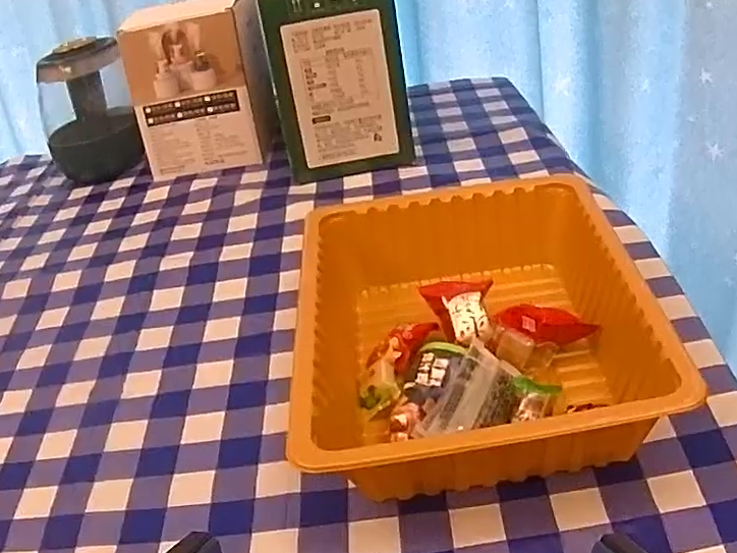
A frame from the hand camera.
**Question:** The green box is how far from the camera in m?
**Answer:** ~0.654 m

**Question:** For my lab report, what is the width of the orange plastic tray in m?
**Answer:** ~0.217 m

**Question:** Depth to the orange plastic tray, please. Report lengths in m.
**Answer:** ~0.586 m

